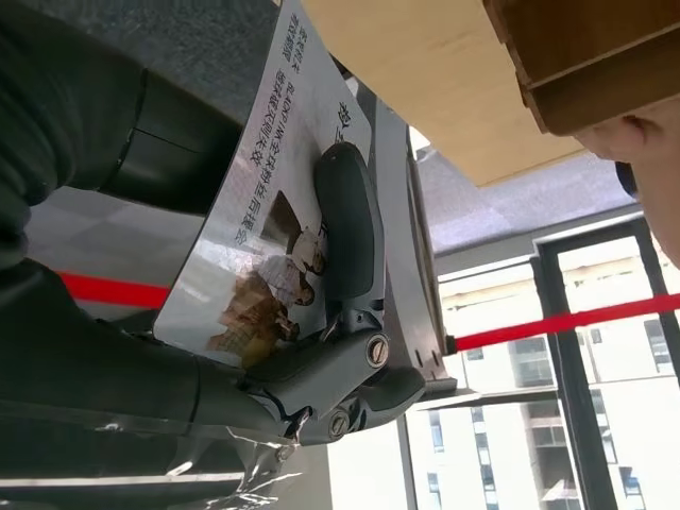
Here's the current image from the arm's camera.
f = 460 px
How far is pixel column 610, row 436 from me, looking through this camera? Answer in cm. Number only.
305.0
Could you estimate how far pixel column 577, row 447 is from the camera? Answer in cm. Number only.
304.7
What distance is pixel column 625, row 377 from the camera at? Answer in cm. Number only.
309.9
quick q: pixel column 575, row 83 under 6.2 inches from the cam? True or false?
False.
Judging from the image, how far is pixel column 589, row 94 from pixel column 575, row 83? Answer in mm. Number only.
10
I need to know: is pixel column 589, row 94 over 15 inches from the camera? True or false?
False.
